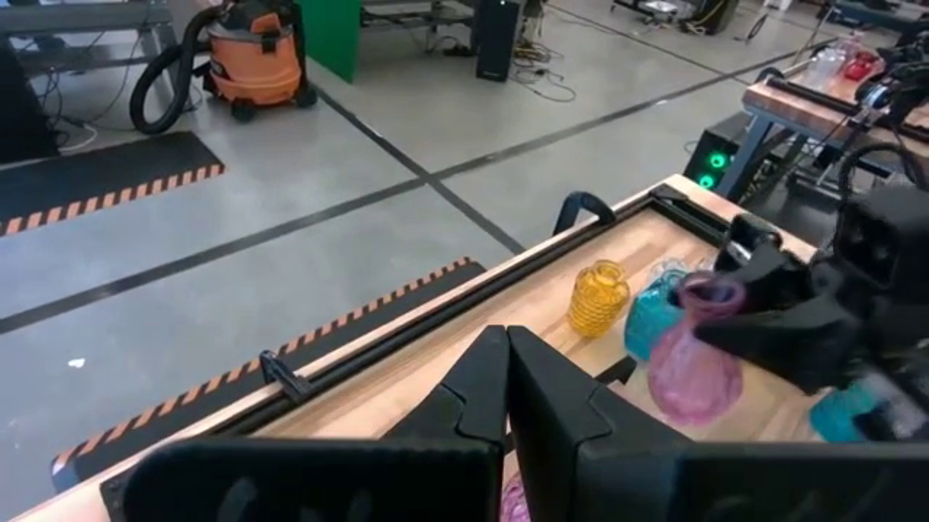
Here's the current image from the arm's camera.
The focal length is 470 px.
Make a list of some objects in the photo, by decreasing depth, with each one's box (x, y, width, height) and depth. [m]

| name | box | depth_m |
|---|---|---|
| black speaker | [476, 0, 45, 83] | 3.494 |
| orange vacuum cleaner | [129, 0, 189, 135] | 2.575 |
| black computer tower | [684, 112, 104, 91] | 2.239 |
| red object | [845, 51, 33, 30] | 1.681 |
| yellow glass vase | [568, 260, 62, 78] | 0.605 |

